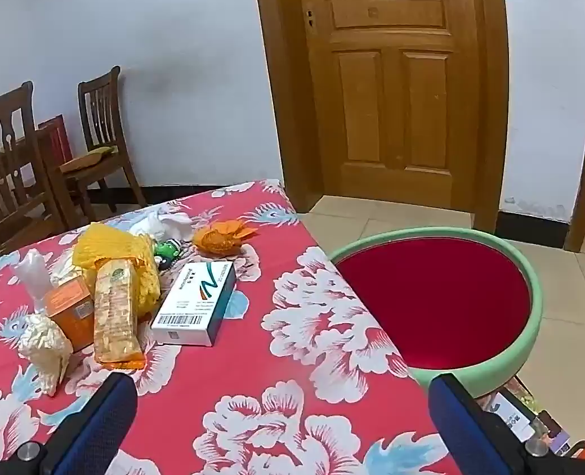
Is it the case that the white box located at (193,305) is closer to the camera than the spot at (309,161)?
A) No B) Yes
B) Yes
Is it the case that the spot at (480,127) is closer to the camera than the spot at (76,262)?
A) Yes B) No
B) No
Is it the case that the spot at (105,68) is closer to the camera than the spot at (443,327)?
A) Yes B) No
B) No
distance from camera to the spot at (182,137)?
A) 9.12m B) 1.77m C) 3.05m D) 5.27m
B) 1.77m
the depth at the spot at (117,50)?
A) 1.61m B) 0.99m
A) 1.61m
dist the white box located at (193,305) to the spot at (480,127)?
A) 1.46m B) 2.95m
A) 1.46m
